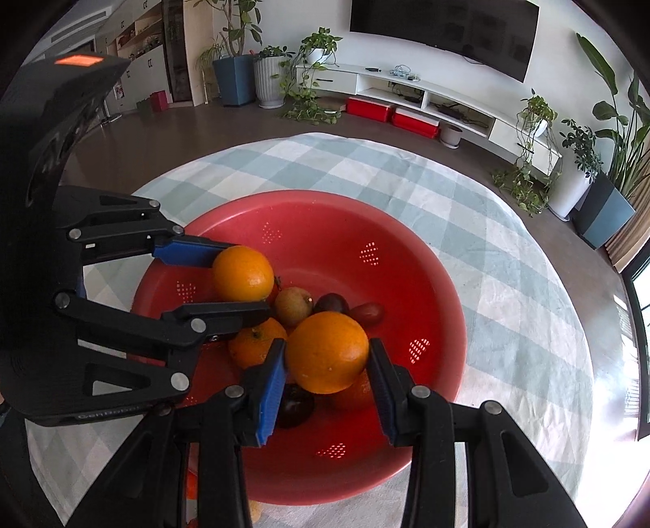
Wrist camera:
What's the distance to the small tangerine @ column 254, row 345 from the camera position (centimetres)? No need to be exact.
14 centimetres.
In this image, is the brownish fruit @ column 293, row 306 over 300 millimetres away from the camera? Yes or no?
No.
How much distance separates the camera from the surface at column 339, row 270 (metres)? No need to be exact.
0.20 metres.
